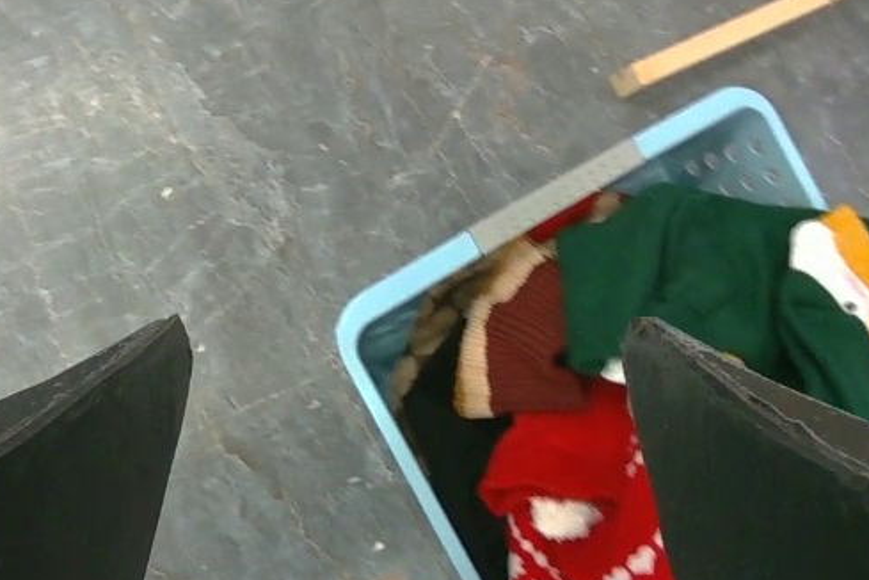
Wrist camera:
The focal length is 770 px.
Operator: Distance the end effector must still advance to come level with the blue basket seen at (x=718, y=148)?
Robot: Approx. 17.8 centimetres
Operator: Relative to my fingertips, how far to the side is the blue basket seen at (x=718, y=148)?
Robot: Right: 14.3 centimetres
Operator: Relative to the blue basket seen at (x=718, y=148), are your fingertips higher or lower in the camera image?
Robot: Lower
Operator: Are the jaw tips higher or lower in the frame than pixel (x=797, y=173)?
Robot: Lower
